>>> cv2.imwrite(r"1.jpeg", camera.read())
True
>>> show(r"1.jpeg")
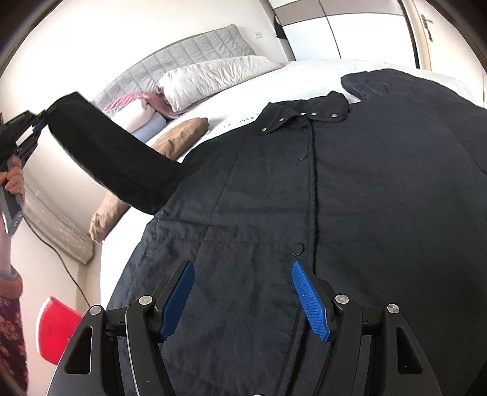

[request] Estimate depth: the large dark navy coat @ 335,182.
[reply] About 229 mm
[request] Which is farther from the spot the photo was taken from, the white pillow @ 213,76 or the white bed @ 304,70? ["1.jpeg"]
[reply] The white pillow
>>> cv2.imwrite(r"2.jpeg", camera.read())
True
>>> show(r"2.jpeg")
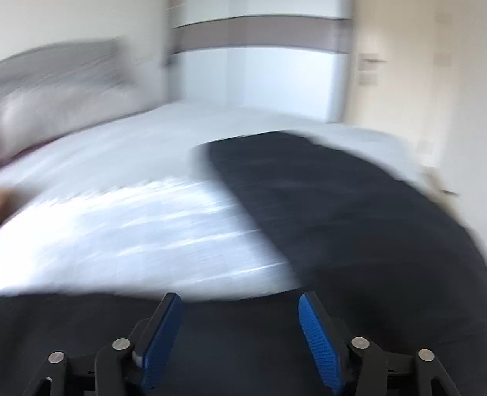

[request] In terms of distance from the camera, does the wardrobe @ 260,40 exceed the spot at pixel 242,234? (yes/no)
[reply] Yes
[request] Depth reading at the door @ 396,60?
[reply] About 1661 mm
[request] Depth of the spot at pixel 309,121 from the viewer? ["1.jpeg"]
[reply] About 349 mm
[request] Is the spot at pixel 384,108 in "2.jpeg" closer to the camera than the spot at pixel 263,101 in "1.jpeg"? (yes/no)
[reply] No
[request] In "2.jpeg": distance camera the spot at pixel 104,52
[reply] About 1456 mm
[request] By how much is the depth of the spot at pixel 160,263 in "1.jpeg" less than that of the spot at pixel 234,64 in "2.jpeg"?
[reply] 1672 mm
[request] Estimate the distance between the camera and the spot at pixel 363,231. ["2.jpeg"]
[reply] About 234 mm
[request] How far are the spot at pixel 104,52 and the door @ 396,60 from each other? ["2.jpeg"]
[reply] About 2529 mm
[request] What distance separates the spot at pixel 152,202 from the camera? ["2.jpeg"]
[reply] About 387 mm
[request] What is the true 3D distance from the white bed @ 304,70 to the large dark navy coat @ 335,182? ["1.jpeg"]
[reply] About 1015 mm
